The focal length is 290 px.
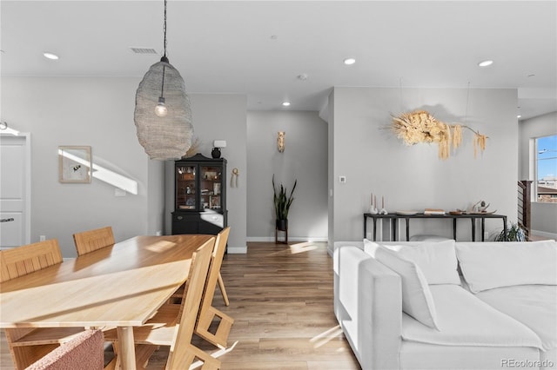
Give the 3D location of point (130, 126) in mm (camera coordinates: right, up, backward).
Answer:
(-2206, 873, -4266)

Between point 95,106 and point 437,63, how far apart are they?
4852 mm

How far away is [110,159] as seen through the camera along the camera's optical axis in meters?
4.26

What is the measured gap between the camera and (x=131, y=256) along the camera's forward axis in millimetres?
2023

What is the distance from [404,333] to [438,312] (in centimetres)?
35

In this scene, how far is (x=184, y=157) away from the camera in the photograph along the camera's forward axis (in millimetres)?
4773

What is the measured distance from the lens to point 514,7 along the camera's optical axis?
2.59 metres

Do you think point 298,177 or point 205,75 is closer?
point 205,75

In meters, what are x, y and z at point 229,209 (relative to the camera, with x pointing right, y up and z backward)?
(-0.87, -0.44, -5.08)

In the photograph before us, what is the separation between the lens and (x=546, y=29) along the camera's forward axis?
2.96 m

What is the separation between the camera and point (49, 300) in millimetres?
1232

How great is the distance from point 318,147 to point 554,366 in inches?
201

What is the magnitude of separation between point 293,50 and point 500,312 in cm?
314

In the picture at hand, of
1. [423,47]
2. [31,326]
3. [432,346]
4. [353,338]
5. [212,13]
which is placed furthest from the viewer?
[423,47]

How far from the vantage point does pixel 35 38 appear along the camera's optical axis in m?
3.15

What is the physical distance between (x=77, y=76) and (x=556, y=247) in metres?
5.89

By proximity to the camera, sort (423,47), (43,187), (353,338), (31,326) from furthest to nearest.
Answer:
(43,187)
(423,47)
(353,338)
(31,326)

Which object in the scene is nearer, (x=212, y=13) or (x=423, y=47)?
(x=212, y=13)

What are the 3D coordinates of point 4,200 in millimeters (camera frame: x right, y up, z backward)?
(-4009, -223, -4203)

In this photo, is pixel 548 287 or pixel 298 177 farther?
pixel 298 177

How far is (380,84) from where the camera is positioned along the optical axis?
180 inches

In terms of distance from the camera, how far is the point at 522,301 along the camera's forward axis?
1.90 m

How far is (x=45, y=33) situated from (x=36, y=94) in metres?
1.57
